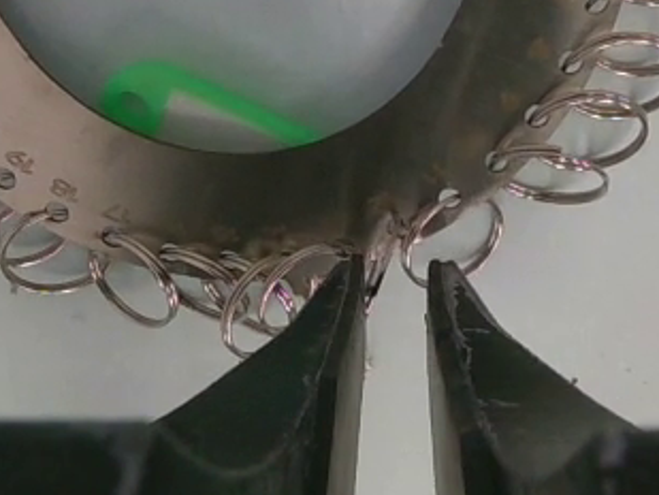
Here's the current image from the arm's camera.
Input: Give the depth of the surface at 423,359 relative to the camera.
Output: 0.188m
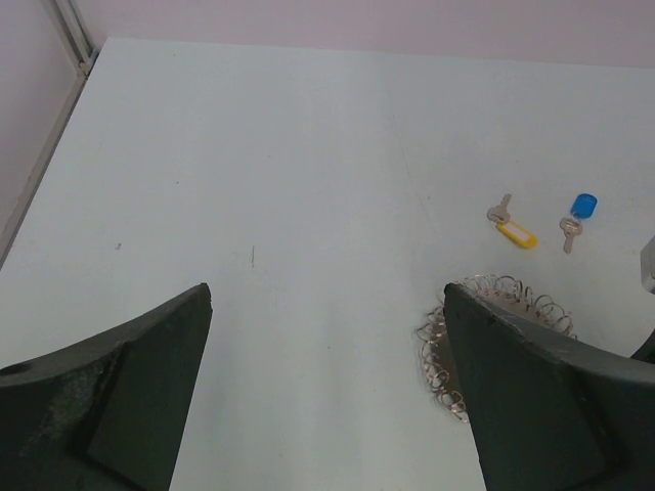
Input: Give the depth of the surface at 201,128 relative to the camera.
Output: 0.520m
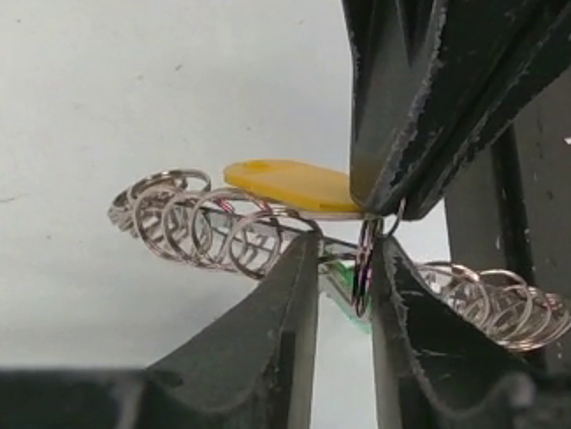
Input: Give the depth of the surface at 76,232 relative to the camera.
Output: 0.356m
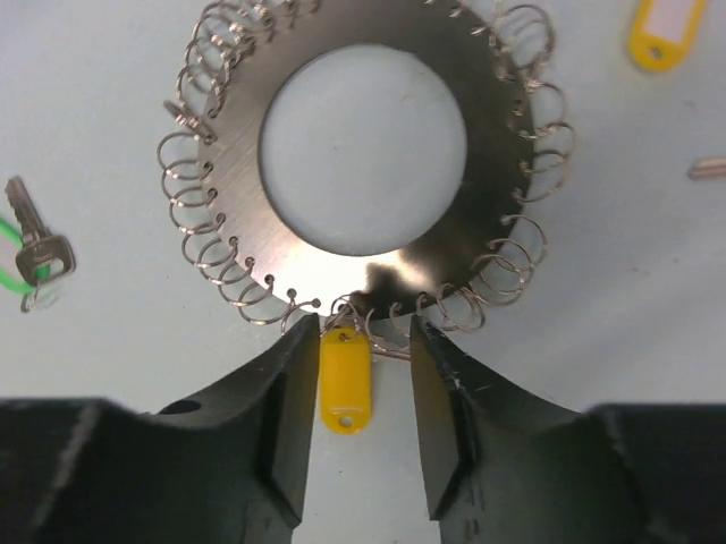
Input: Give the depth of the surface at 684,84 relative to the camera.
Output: 0.171m
